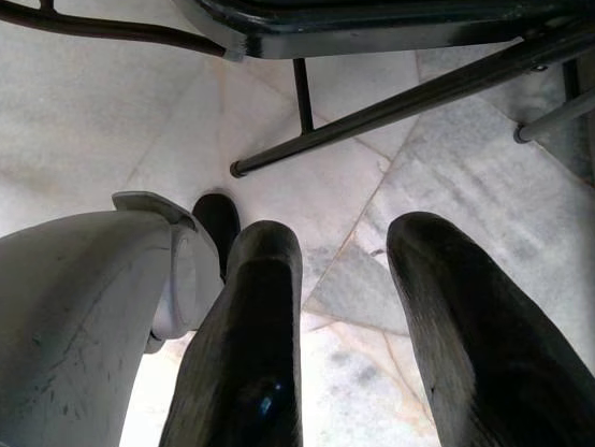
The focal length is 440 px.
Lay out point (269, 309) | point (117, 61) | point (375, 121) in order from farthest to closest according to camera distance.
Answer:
point (117, 61) → point (375, 121) → point (269, 309)

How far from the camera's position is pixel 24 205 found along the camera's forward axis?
620mm

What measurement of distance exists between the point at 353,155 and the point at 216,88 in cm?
22.1

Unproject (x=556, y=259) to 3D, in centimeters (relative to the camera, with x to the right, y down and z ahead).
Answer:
(39.7, 5.5, 66.2)

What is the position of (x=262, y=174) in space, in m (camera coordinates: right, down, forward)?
(-0.051, -0.071, 0.633)

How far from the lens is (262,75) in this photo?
62.4 cm

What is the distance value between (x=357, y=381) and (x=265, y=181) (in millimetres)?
328

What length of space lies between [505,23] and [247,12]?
0.134 meters

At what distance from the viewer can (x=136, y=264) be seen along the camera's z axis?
0.203 meters

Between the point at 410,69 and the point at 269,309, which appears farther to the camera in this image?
the point at 410,69

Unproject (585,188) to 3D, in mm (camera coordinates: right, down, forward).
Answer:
(441, -53, 660)

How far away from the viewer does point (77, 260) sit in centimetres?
16.5

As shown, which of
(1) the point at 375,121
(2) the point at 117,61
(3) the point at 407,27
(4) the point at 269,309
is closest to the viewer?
(4) the point at 269,309

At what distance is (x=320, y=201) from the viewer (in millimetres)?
639

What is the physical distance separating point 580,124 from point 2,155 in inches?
33.60

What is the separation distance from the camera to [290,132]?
2.070 feet

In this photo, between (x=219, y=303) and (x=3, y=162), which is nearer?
(x=219, y=303)

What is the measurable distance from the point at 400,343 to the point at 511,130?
363mm

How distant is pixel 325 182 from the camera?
639 mm

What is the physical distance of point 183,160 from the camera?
24.66 inches

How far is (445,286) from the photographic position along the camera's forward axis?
0.072 meters

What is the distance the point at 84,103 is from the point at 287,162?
30.1 centimetres

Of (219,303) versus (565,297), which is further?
(565,297)
